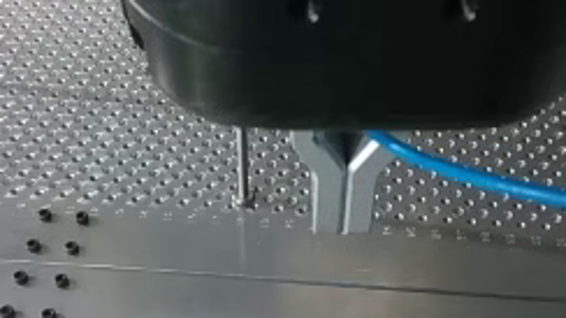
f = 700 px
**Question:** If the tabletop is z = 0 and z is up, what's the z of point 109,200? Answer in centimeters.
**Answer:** 0.0

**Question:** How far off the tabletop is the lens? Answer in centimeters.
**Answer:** 45.6

